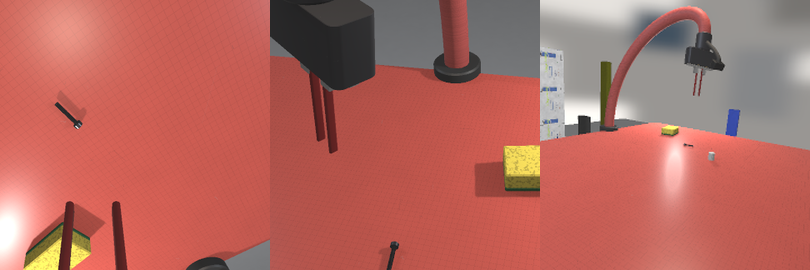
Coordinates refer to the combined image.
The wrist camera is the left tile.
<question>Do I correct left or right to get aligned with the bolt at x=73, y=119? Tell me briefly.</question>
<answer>Going by the photo, left.</answer>
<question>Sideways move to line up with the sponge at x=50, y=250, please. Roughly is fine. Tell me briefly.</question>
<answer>About 7 centimeters left, I think.</answer>
